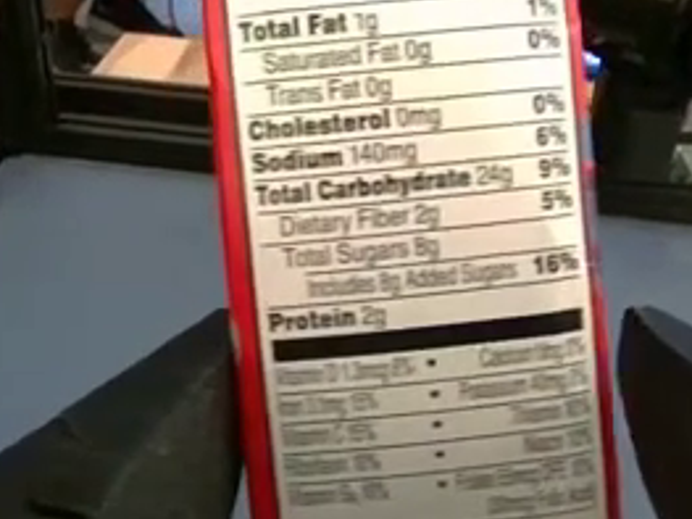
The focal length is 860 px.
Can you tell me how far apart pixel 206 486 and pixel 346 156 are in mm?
36

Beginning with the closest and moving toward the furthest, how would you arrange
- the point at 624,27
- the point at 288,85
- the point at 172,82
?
1. the point at 288,85
2. the point at 624,27
3. the point at 172,82

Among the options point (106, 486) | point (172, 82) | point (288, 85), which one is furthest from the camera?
point (172, 82)

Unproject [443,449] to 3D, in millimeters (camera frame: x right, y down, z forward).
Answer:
(11, 21, 94)

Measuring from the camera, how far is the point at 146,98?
0.543m

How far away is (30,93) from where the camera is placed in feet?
1.646

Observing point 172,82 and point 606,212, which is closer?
point 606,212

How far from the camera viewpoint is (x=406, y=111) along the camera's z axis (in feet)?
0.297

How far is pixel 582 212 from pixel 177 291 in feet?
1.157

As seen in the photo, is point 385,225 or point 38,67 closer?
point 385,225

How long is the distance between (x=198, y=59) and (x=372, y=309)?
0.562m

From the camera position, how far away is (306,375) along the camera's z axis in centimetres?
9.5

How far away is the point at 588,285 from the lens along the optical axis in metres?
0.091

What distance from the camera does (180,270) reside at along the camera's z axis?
1.440 feet

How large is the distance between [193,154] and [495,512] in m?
0.441

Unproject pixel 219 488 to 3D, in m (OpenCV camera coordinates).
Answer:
(-0.013, 0.024, 0.092)

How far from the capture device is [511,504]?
9.4 centimetres

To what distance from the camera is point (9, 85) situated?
49.5 centimetres

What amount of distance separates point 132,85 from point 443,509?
505 mm

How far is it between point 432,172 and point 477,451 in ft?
0.101

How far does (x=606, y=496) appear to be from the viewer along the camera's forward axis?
94 millimetres

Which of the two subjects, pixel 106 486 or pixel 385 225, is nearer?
pixel 106 486

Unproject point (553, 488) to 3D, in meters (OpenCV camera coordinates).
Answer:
(0.023, 0.025, 0.094)
